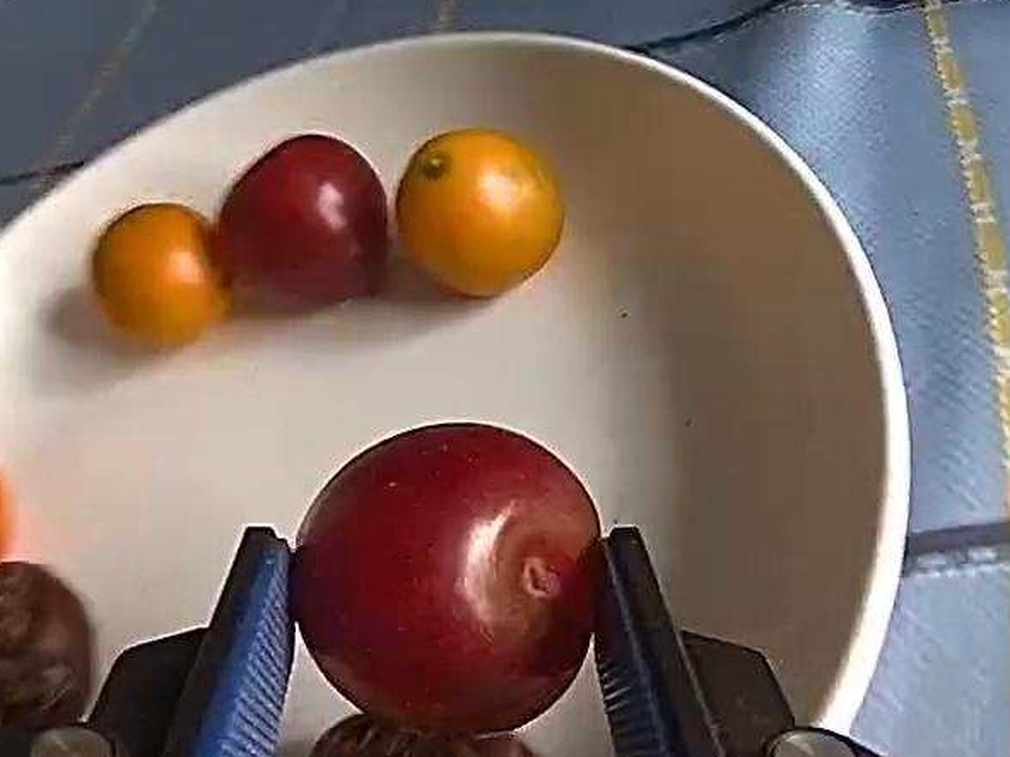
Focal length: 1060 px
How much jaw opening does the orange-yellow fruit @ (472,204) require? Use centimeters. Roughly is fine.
4 cm
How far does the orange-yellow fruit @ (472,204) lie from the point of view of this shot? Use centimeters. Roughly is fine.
22 cm
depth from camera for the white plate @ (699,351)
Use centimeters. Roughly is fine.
20 cm
